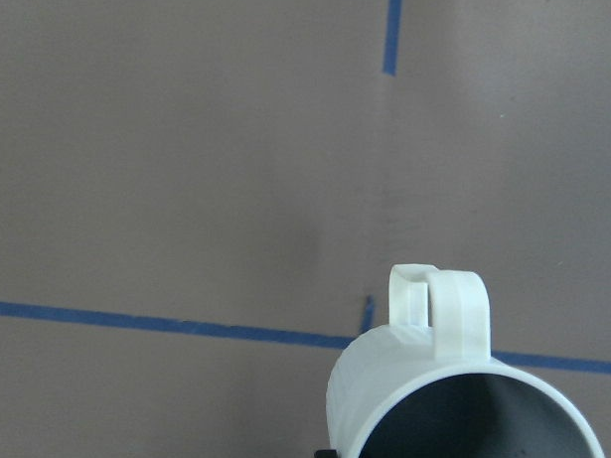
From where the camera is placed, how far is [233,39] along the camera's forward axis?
33.9 centimetres

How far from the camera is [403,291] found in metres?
0.223

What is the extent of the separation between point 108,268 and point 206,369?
10.0 cm

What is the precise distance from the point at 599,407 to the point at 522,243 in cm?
14.2

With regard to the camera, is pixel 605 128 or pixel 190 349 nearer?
pixel 190 349

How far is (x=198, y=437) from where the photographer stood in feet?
1.093

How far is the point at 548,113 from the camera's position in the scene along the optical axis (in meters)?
0.355

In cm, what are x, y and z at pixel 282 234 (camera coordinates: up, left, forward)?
(-0.4, 1.7, 34.0)

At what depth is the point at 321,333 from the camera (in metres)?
0.341

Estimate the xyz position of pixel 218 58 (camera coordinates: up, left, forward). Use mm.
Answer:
(124, 64, 338)

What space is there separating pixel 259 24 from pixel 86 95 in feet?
0.441

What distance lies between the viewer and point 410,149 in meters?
0.347

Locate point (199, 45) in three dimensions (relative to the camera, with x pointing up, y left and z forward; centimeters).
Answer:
(13.3, 7.7, 33.7)

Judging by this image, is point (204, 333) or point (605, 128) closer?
point (204, 333)

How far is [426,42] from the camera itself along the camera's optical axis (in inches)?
13.74

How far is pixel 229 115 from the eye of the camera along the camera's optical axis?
0.338 meters

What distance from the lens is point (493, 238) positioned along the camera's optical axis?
35.1 cm

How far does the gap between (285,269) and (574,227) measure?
0.741 ft

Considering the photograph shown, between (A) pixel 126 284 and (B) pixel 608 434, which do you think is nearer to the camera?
(A) pixel 126 284

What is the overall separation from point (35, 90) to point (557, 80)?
0.388m

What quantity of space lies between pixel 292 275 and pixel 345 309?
0.047 m
